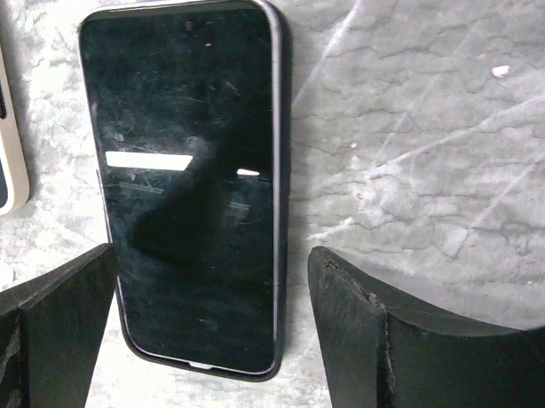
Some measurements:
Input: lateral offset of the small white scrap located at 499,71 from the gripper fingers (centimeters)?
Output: 9.0 cm to the right
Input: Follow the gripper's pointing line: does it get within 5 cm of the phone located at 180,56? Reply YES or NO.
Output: NO
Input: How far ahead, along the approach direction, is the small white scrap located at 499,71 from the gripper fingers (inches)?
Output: about 1.0 in
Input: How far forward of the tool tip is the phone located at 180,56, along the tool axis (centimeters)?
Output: about 3.6 cm
